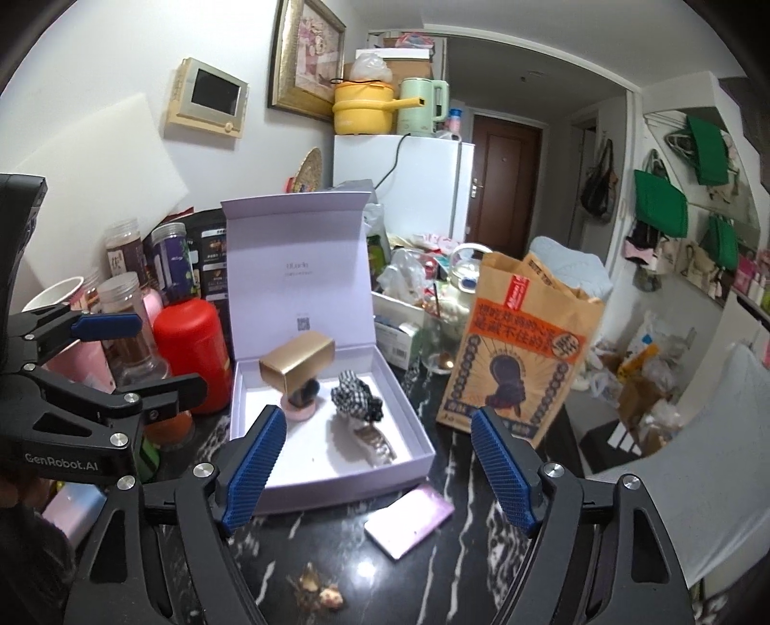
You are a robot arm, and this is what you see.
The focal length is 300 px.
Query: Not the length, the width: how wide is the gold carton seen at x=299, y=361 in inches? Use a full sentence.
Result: The gold carton seen at x=299, y=361 is roughly 2.2 in across.
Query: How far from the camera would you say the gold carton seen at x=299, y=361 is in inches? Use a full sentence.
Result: From the lens, the gold carton seen at x=299, y=361 is about 13.6 in away.
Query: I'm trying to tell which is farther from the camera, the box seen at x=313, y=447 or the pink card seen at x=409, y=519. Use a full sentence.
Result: Between the box seen at x=313, y=447 and the pink card seen at x=409, y=519, the greater distance from the camera belongs to the box.
